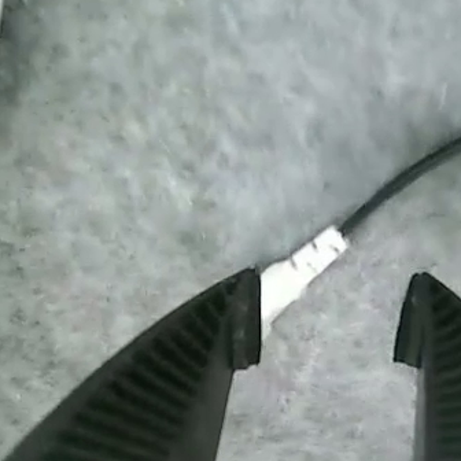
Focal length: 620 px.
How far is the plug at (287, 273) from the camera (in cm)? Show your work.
True size ≈ 1.1 cm
Edges: (275, 262), (304, 289)
Size in pixels = √((304 − 275)² + (289 − 262)²) = 40 px
Distance = focal length × true size / size in pixels = 620 × 1.1 / 40 = 17.1 cm
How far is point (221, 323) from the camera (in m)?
0.11
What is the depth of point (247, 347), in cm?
11.5
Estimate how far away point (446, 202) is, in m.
0.17
